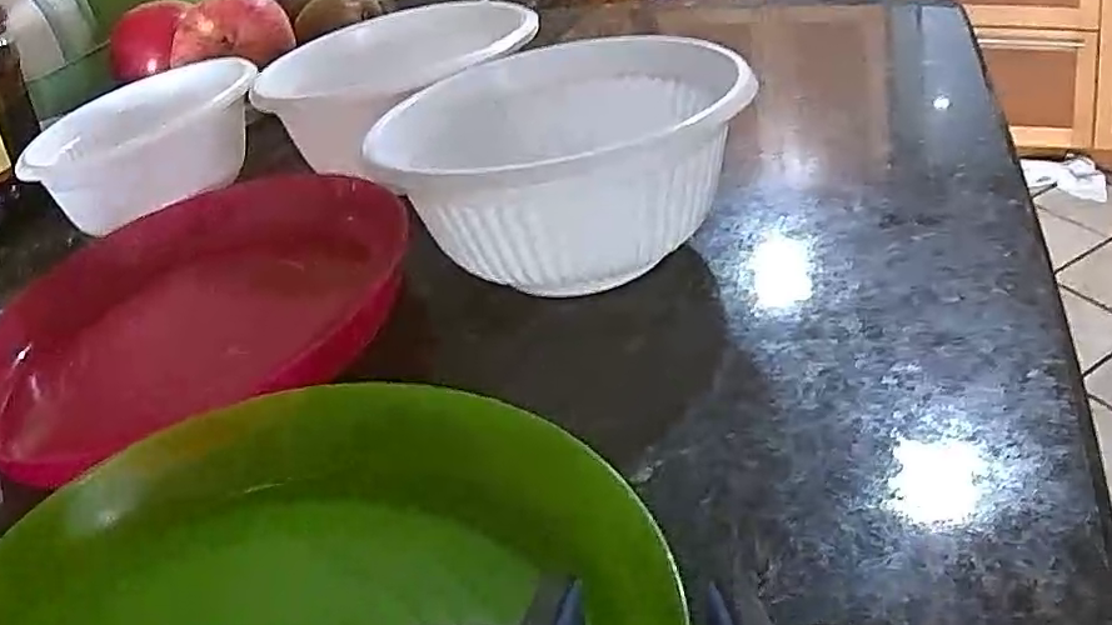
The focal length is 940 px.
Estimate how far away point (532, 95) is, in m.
0.341
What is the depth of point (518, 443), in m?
0.189
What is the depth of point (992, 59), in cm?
237.4
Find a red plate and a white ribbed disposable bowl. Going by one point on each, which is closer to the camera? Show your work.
Red plate: pixel (254, 288), depth ~ 33.7 cm
White ribbed disposable bowl: pixel (561, 169), depth ~ 24.3 cm
Compare the depths: 24.3 < 33.7
Answer: white ribbed disposable bowl
